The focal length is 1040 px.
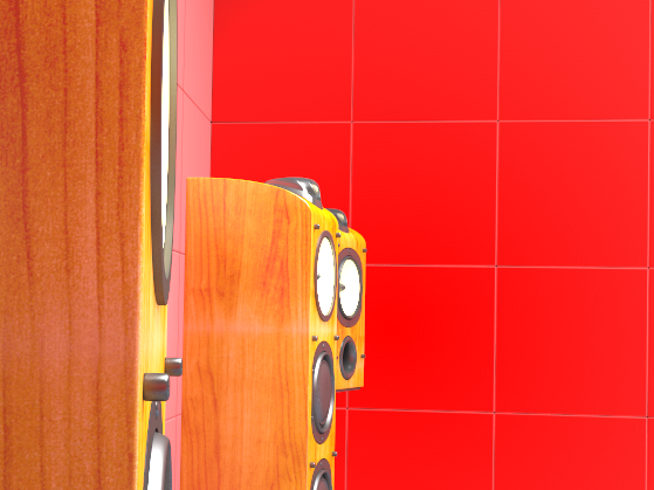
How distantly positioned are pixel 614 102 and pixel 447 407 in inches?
46.4

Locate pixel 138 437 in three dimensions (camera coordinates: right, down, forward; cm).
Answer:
(-6, 6, 32)

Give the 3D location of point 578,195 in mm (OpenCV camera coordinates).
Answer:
(849, -164, 3594)

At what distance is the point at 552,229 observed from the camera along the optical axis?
3.59m

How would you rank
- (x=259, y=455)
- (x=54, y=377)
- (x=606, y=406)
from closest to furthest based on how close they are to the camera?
(x=54, y=377), (x=259, y=455), (x=606, y=406)

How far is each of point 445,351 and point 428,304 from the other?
0.17 meters

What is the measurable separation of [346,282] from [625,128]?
63.0 inches

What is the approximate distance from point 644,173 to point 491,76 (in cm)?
61

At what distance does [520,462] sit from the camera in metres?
3.54

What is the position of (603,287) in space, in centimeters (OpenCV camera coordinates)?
(93, 14, 356)

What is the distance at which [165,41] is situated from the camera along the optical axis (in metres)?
0.49

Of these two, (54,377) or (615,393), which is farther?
(615,393)

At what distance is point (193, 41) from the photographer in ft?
11.0

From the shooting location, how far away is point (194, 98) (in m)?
3.38

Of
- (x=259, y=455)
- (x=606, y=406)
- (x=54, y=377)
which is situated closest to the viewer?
(x=54, y=377)

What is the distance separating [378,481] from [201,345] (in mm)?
1920

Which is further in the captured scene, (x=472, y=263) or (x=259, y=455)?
(x=472, y=263)

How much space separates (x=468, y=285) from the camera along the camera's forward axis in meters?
3.59

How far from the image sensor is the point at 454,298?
359 centimetres

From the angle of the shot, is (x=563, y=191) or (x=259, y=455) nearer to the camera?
(x=259, y=455)

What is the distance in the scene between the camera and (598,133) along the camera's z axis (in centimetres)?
361

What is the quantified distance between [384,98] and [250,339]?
203 cm

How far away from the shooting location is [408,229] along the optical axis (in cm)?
362
